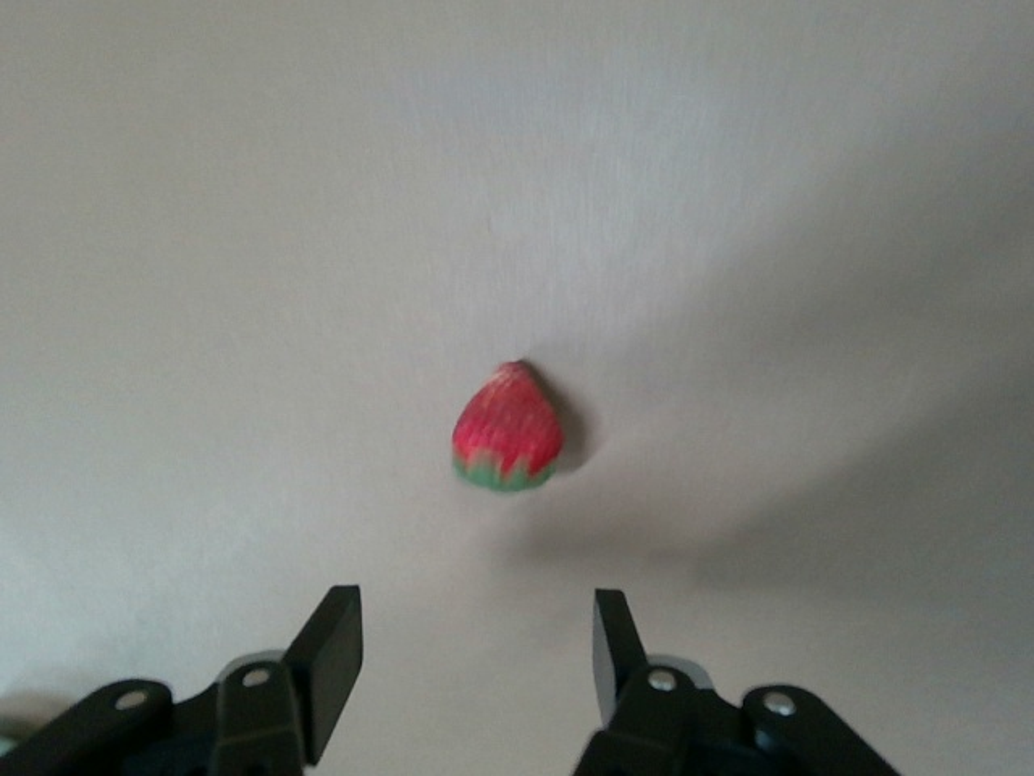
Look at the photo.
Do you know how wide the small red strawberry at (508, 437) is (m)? 0.030
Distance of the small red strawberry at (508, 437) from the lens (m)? 0.176
